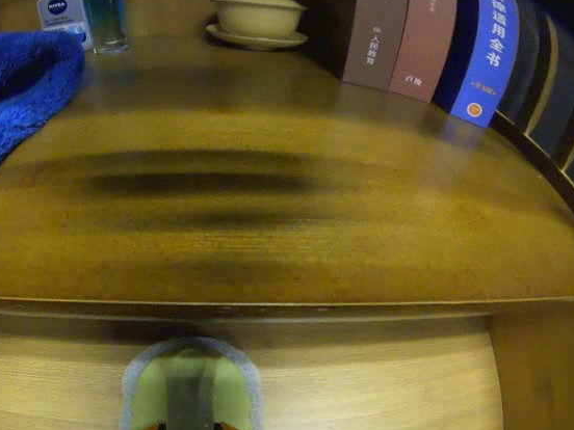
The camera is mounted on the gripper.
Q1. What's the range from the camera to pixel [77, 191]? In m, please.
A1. 0.098 meters

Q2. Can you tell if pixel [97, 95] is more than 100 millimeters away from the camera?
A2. yes

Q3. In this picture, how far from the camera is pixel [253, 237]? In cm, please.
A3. 9.5 centimeters

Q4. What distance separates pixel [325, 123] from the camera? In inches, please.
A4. 6.2 inches

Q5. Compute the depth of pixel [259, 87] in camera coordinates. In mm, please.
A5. 179 millimeters

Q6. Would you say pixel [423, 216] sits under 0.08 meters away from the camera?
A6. no

